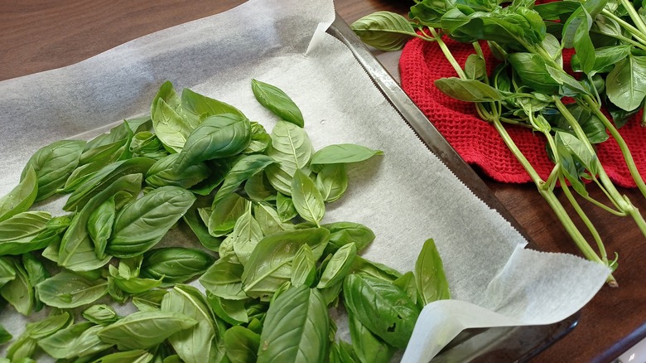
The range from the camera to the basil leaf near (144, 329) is 46.4 cm.
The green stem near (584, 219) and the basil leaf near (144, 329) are 34.6 cm apart.
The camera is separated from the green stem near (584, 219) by 52.2 cm.
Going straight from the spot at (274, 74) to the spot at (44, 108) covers 21.9 cm.
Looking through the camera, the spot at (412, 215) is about 54.4 cm away.
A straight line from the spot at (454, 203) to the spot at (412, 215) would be 3.9 cm long.
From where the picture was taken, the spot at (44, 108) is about 60.5 cm away.
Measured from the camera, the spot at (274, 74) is 66.5 cm away.
